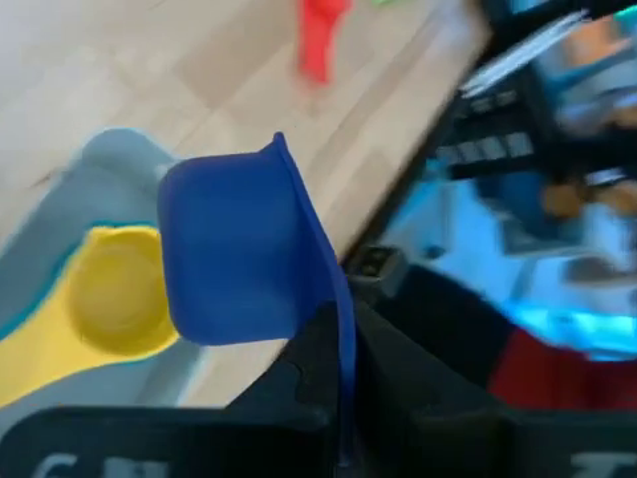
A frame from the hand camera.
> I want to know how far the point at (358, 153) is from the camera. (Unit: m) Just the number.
0.470
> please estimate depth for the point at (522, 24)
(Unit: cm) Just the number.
61.2
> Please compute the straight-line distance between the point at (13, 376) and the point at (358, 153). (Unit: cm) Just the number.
36.4
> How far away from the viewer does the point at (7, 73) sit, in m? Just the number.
0.267
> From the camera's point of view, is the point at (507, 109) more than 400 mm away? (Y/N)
Y
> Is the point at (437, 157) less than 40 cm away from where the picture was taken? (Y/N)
N
